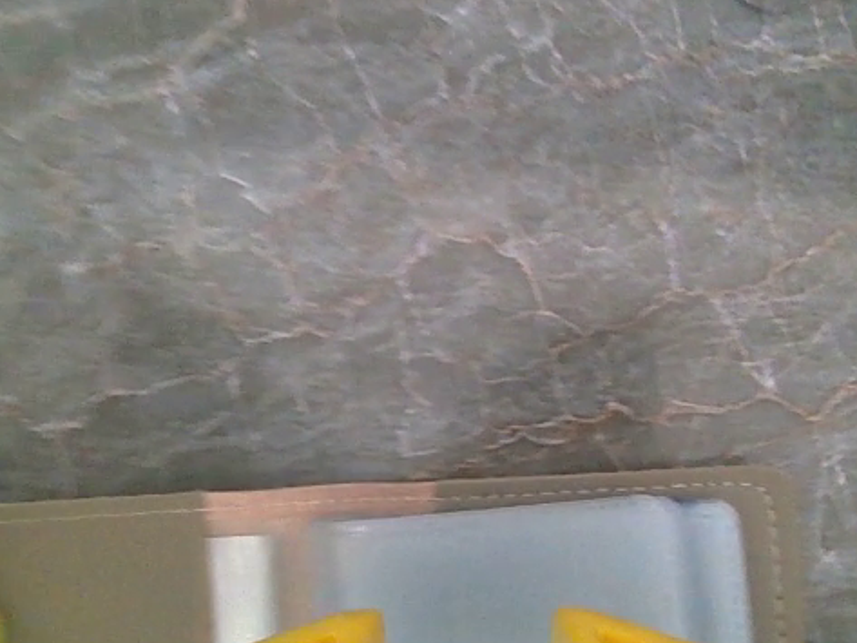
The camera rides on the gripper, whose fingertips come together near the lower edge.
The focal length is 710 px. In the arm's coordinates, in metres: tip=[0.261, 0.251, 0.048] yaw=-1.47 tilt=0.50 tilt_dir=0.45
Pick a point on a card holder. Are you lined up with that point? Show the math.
Card holder: pixel (493, 580)
Spot straight below the gripper: (497, 581)
Error right in the image ≈ -0.001 m
Error up in the image ≈ 0.000 m
Image right, in the arm's axes = (cos(yaw), sin(yaw)) = (cos(-1.47), sin(-1.47)) = (0.101, -0.995)
Image up, in the arm's axes = (-sin(yaw), cos(yaw)) = (0.995, 0.101)
Move = error right × image right + error up × image up = -0.001 × (0.101, -0.995) + 0.000 × (0.995, 0.101) = (0.000, 0.001) m
Target = tip + move = (0.261, 0.251) + (0.000, 0.001) = (0.261, 0.252) m
Distance to move = √(0.000² + 0.001²) = 0.001 m
Lined up (within 0.02 m)? 0.001 < 0.02, so yes
